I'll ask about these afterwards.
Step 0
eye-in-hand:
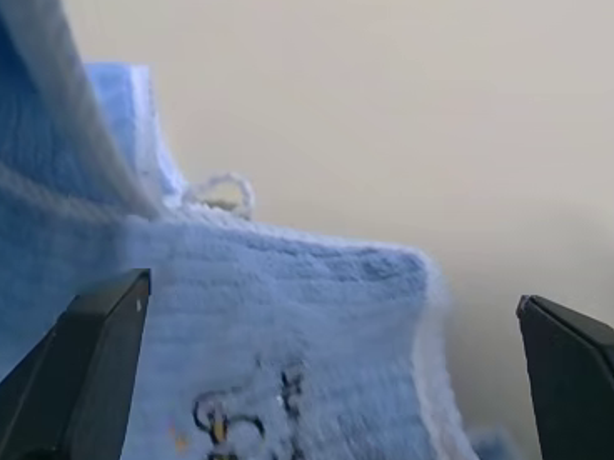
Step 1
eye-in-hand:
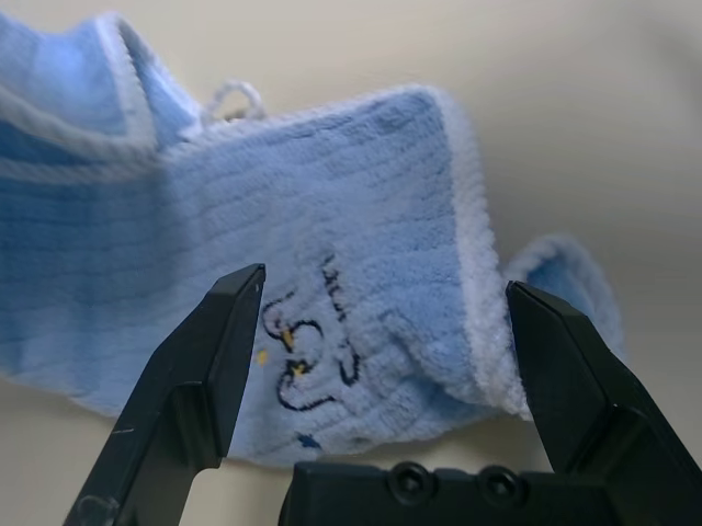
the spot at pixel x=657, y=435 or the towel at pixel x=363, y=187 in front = The spot at pixel x=657, y=435.
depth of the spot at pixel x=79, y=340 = 7 in.
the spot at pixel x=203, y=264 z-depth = 7 in.
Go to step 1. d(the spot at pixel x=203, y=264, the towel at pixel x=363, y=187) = 3 in.
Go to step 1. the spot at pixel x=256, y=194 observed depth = 7 in.
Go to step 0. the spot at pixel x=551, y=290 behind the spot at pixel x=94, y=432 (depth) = 7 in.
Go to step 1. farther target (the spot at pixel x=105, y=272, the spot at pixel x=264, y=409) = The spot at pixel x=105, y=272.
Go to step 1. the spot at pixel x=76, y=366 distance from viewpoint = 7 in.
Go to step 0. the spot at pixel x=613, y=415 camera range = 4 in.
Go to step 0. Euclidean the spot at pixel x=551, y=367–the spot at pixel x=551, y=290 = 7 in.
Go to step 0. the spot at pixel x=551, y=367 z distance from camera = 4 in.
